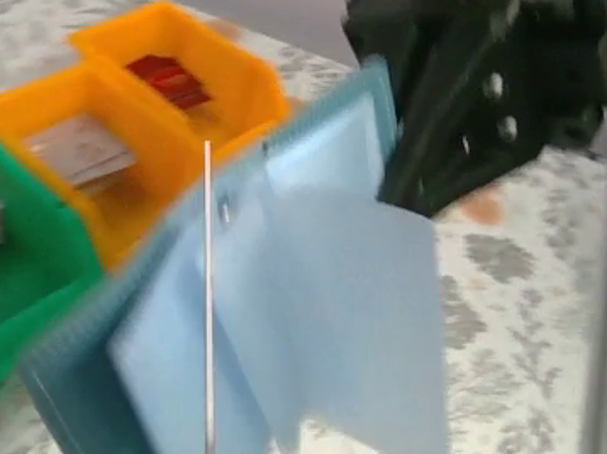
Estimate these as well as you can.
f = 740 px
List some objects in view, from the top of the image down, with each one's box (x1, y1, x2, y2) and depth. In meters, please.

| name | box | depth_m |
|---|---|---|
| orange plastic bin | [70, 0, 290, 163] | 0.661 |
| dark red packet | [127, 54, 210, 110] | 0.687 |

